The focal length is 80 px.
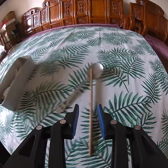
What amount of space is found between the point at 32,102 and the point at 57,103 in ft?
0.282

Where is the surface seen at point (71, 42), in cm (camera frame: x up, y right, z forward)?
(20.1, -6.4, 34.5)

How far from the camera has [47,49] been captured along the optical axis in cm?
34.1

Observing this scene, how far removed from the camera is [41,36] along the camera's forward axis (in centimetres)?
51.4

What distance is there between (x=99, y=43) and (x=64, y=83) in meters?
0.238

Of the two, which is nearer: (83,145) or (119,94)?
(83,145)

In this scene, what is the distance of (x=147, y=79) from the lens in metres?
0.186

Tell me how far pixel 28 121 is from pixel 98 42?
0.386 meters

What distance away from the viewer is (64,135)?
0.063m

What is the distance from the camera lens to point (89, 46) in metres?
0.303

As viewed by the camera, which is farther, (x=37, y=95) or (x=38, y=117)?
(x=37, y=95)

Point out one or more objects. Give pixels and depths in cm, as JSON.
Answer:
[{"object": "metal spoon", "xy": [96, 70], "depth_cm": 20.4}, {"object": "wooden chopstick", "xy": [91, 110], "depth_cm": 15.7}, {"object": "metal tray", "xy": [24, 76], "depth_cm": 21.6}]

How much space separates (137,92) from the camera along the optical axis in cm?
16.9

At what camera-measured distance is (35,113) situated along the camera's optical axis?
16.7 centimetres

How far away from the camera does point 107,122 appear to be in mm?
76

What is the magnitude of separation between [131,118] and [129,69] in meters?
0.149

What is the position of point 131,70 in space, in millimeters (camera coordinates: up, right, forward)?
(42, 144, 210)

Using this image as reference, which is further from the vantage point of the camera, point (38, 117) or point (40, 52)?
point (40, 52)
